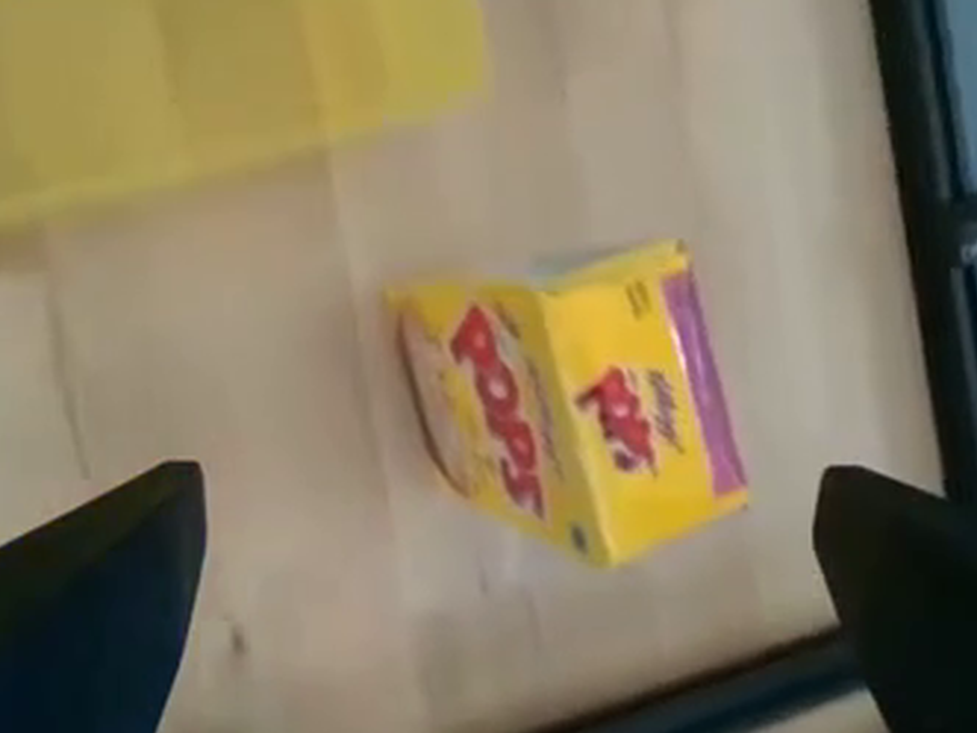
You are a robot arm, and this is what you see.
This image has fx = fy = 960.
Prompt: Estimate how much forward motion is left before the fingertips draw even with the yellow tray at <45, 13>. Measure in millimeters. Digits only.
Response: 214

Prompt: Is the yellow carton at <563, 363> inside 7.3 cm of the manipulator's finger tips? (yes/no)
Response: No.

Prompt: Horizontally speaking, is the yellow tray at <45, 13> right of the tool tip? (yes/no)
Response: No.

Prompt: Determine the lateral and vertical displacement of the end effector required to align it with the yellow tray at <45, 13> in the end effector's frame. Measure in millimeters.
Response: left by 130, up by 48

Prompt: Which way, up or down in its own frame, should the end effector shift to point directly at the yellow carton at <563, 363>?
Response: down

